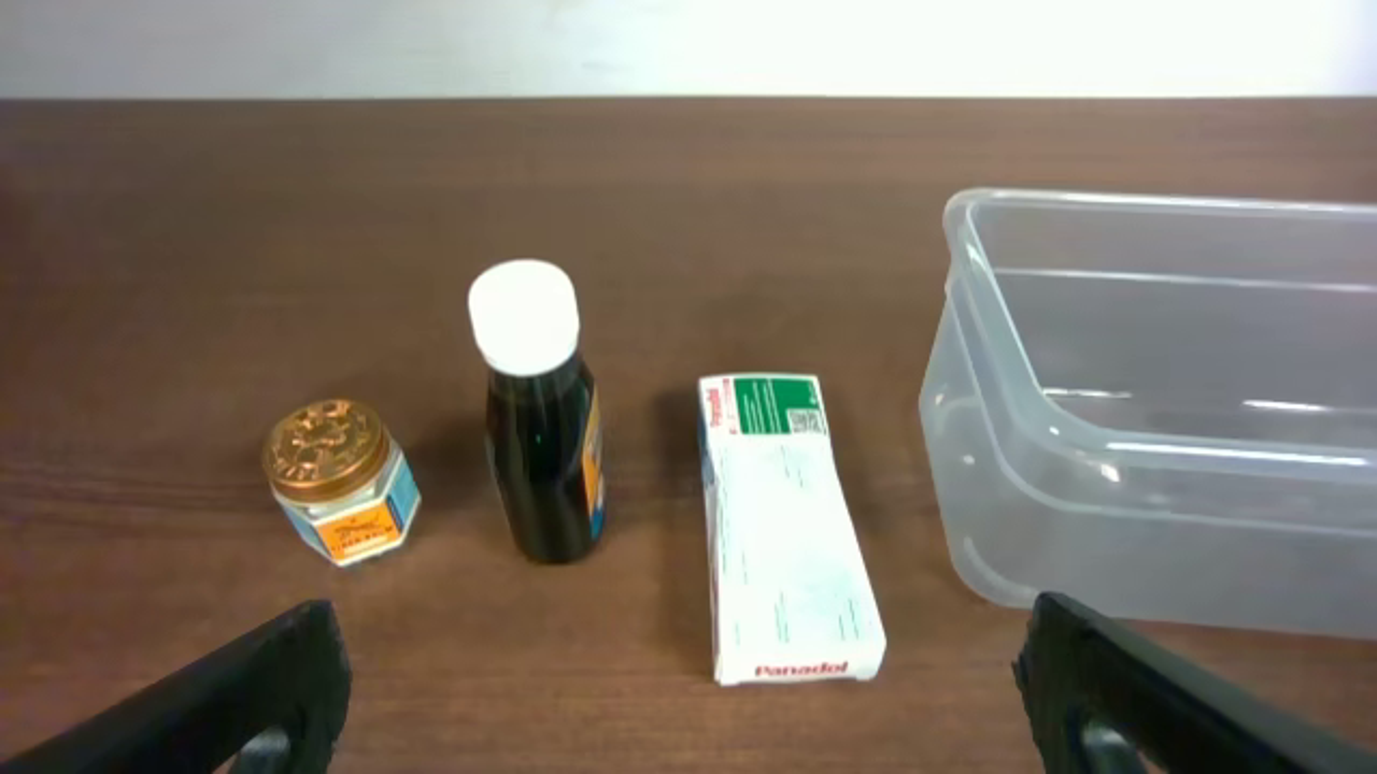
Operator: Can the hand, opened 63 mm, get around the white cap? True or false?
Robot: true
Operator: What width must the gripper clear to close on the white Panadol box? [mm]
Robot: 49 mm
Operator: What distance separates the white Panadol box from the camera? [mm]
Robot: 220 mm
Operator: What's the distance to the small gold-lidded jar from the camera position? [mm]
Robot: 229 mm
